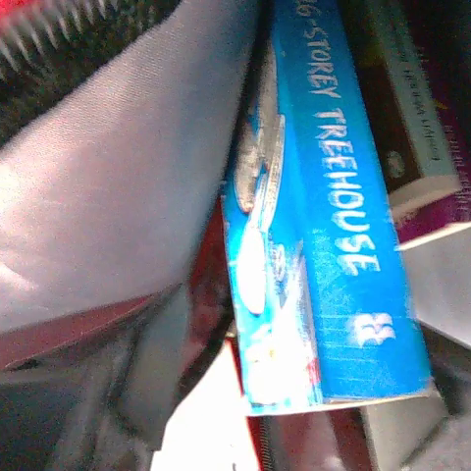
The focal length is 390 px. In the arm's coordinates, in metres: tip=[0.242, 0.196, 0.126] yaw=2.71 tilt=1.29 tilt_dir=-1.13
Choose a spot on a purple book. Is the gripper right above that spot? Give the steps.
Purple book: pixel (435, 218)
Going straight down, the gripper lands at: (460, 268)
Error right in the picture ≈ 0.005 m, ignoring height (the point only appears left of the landing spot because of the viewpoint)
Error up in the picture ≈ 0.025 m
Picture right, in the arm's axes = (cos(yaw), sin(yaw)) = (cos(2.71), sin(2.71)) = (-0.908, 0.418)
Picture up, in the arm's axes = (-sin(yaw), cos(yaw)) = (-0.418, -0.908)
Move = error right * picture right + error up * picture up = 0.005 * (-0.908, 0.418) + 0.025 * (-0.418, -0.908) = (-0.015, -0.021) m
Goal = tip + move = (0.242, 0.196) + (-0.015, -0.021) = (0.227, 0.175) m
Length of the move = sqrt((-0.015)^2 + (-0.021)^2) = 0.026 m
Lined up (within 0.02 m)? 0.026 >= 0.02, so no
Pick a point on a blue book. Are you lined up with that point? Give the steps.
Blue book: pixel (329, 245)
Going straight down, the gripper lands at: (460, 268)
Error right in the picture ≈ 0.054 m, ignoring height (the point only appears left of the landing spot because of the viewpoint)
Error up in the picture ≈ 0.030 m
Picture right, in the arm's axes = (cos(yaw), sin(yaw)) = (cos(2.71), sin(2.71)) = (-0.908, 0.418)
Picture up, in the arm's axes = (-sin(yaw), cos(yaw)) = (-0.418, -0.908)
Move = error right * picture right + error up * picture up = 0.054 * (-0.908, 0.418) + 0.030 * (-0.418, -0.908) = (-0.062, -0.005) m
Goal = tip + move = (0.242, 0.196) + (-0.062, -0.005) = (0.180, 0.191) m
Length of the move = sqrt((-0.062)^2 + (-0.005)^2) = 0.062 m
Lined up (within 0.02 m)? 0.062 >= 0.02, so no
